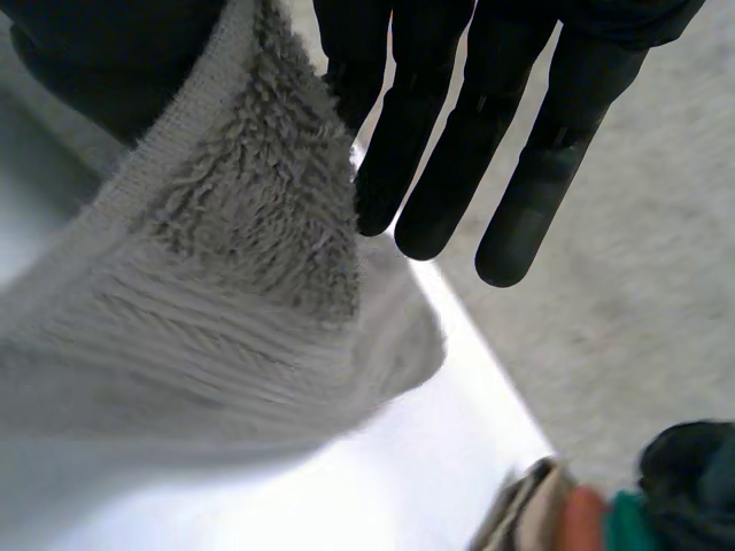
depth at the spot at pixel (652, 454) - 28.2 centimetres
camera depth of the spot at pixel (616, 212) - 54.8 centimetres
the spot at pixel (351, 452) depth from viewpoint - 25.1 centimetres
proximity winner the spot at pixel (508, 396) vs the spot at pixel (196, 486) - the spot at pixel (196, 486)
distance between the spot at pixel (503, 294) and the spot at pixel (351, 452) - 41.6 centimetres
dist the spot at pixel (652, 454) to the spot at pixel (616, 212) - 34.9 centimetres
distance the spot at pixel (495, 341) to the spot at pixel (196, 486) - 51.5 centimetres
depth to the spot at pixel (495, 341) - 62.1 centimetres
